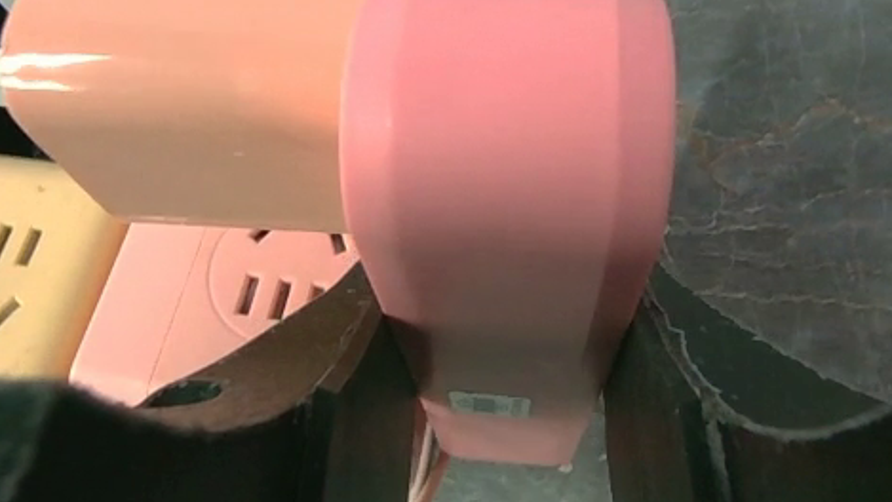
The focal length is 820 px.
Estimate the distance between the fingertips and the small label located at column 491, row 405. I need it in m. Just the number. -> 0.036
